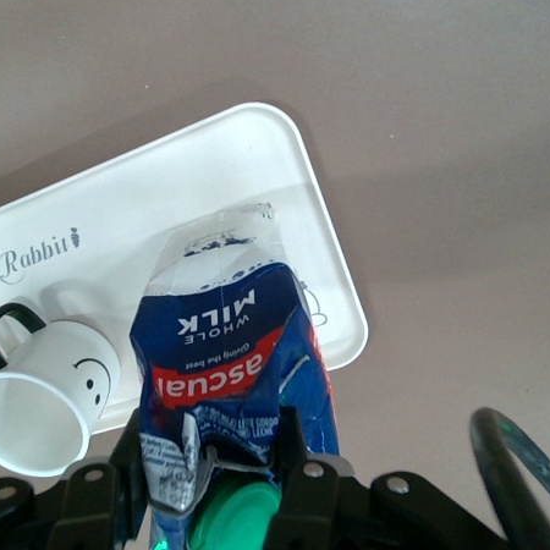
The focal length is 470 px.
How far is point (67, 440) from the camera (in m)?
0.36
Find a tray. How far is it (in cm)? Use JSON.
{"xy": [70, 249], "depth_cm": 37.8}
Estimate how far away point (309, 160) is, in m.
0.33
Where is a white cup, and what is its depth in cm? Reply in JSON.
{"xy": [32, 412], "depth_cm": 38.7}
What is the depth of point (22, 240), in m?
0.38
